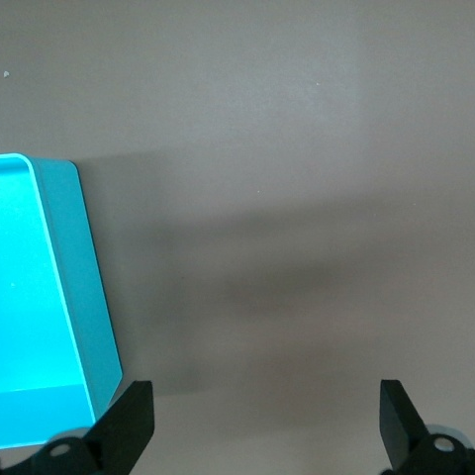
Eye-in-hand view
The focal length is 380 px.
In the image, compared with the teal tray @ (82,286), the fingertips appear lower.
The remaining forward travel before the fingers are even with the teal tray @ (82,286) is 27.3 centimetres.
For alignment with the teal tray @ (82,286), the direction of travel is left.
